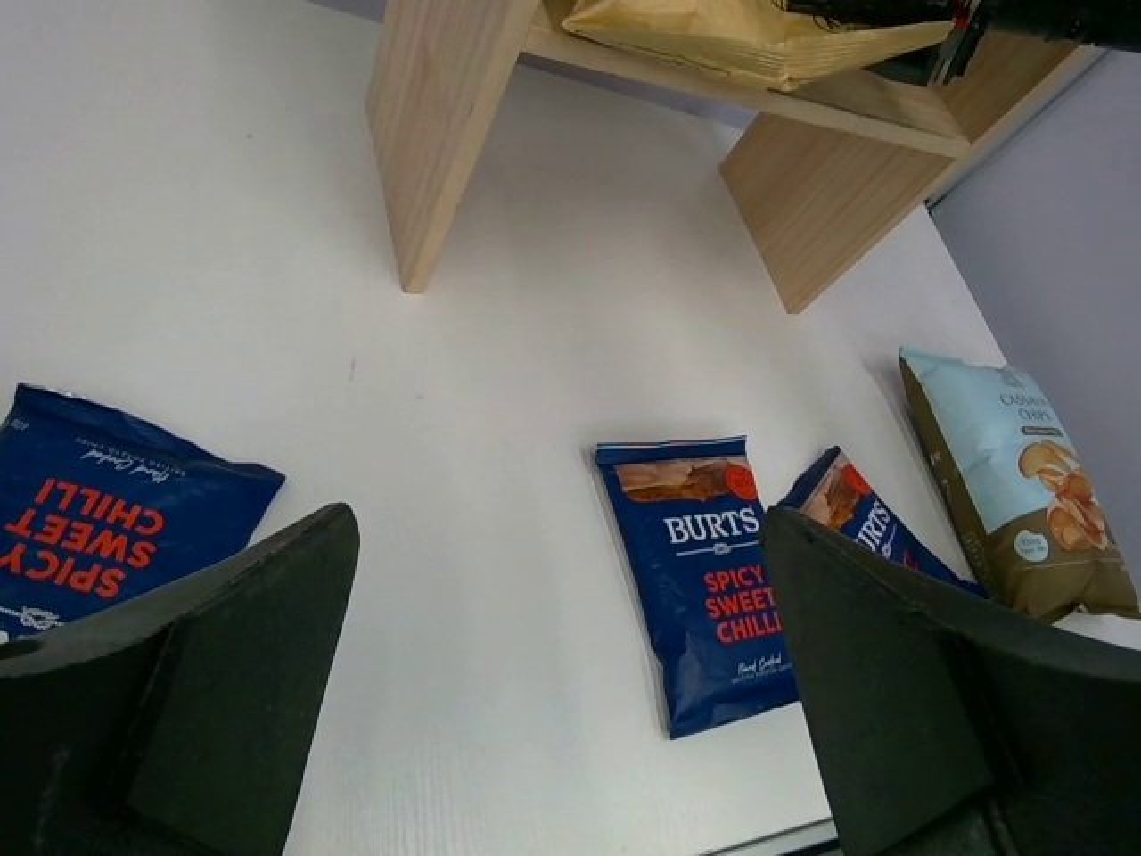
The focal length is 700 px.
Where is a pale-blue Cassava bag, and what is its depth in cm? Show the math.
Pixel: (1013, 473)
Endpoints: (950, 511), (1078, 458)
Span in the image = √((1078 - 950)² + (511 - 458)²) = 139 px
True span ≈ 12.8 cm
Depth = focal length × true span / span in the image = 700 × 12.8 / 139 = 64.5 cm
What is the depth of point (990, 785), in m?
0.071
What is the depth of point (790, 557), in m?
0.134
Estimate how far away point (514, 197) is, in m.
0.600
